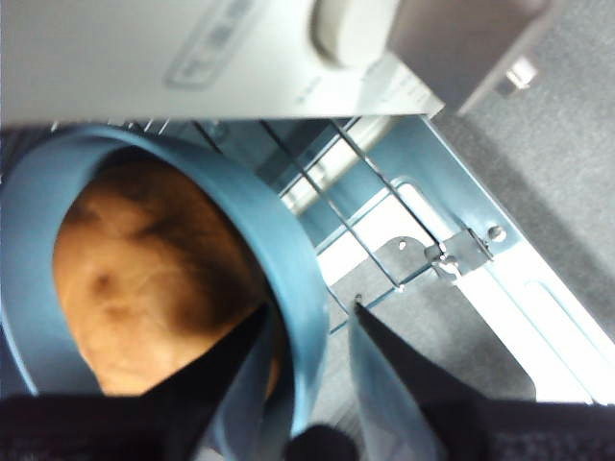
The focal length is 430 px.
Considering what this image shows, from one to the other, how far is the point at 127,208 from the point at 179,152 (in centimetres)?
3.3

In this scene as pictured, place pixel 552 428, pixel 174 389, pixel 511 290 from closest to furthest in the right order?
pixel 552 428, pixel 174 389, pixel 511 290

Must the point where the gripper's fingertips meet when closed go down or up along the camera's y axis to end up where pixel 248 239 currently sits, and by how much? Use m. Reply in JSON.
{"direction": "up", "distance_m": 0.023}

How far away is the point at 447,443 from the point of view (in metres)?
0.065

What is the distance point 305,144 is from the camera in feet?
0.667

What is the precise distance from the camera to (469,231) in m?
0.170

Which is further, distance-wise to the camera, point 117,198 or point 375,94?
point 117,198

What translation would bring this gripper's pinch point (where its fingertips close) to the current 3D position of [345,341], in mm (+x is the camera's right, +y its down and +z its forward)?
(18, 42, 129)

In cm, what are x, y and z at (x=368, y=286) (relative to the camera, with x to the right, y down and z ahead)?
(3.0, 3.3, 24.8)

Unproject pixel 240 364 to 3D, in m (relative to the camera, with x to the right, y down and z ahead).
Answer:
(-0.016, 0.028, 0.091)

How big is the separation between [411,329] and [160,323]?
0.157 meters

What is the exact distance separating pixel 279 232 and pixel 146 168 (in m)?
0.049

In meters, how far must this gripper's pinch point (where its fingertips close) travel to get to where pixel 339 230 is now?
0.073

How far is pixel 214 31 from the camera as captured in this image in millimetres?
43

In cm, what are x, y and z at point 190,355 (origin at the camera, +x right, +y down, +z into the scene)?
(-3.5, 3.6, 12.2)

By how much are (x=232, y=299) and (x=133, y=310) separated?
28mm

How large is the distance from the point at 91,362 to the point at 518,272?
0.152m

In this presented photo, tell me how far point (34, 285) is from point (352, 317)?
0.119 m

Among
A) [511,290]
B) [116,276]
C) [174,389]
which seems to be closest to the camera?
[174,389]

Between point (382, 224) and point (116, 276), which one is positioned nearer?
point (116, 276)

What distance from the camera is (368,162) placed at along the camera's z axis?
7.40 inches

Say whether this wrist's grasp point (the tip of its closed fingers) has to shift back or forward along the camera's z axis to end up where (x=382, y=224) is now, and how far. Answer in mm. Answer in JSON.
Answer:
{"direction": "forward", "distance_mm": 58}

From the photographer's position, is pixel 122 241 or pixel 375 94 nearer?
pixel 375 94

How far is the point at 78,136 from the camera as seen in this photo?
12.1cm

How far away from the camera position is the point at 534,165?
19.7 centimetres

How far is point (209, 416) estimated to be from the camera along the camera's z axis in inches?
2.79

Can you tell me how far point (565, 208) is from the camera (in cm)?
19.5
